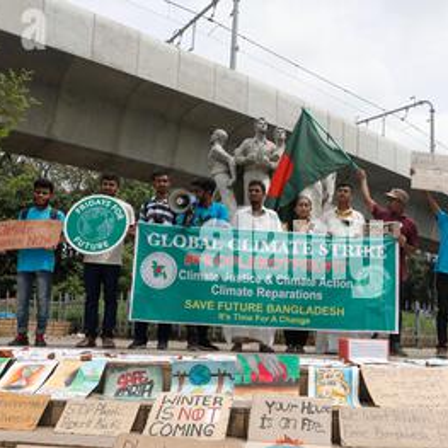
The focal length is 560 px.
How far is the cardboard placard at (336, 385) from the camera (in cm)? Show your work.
Opposite edges: (307, 385), (359, 385)
Physical size ≈ 36.9 cm
Size in pixels = 359 - 307 = 52 px
Distance = focal length * physical size / size in pixels = 560 * 36.9 / 52 = 397.4 cm
